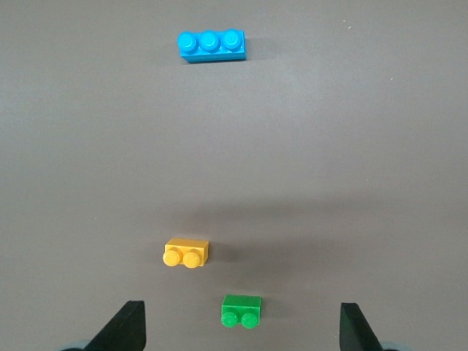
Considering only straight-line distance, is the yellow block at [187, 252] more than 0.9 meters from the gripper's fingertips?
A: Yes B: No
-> B: No
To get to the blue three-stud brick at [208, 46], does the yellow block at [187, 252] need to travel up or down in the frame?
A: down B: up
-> B: up
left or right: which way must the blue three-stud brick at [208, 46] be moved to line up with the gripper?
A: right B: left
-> A: right
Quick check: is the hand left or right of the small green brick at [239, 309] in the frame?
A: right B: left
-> A: right
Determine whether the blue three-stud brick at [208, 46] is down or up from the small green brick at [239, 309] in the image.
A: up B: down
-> A: up
